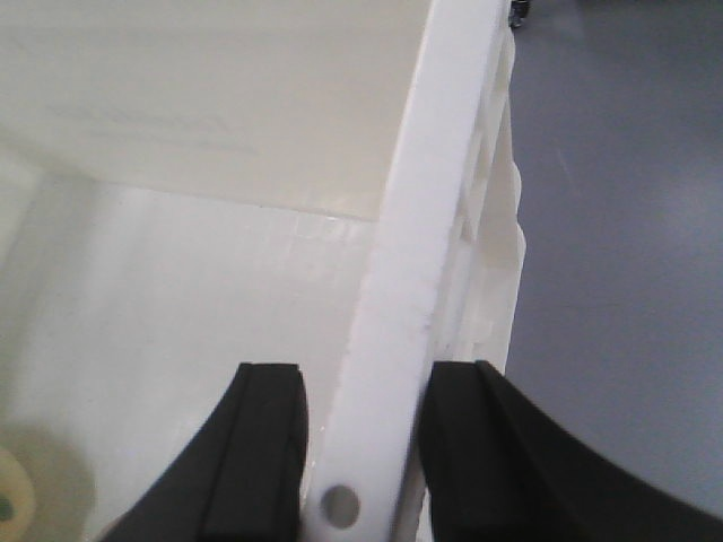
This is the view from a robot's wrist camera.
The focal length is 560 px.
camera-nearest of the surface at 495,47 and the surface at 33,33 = surface at 495,47
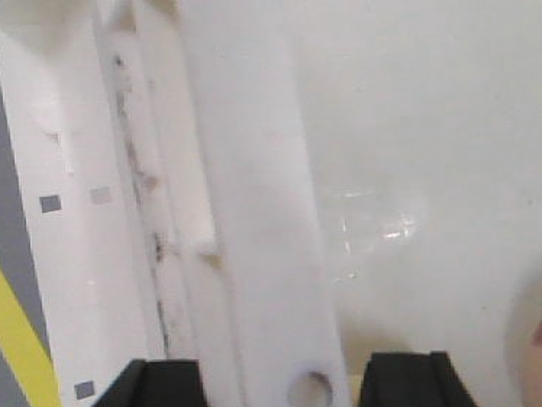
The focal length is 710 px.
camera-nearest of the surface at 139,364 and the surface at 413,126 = surface at 139,364
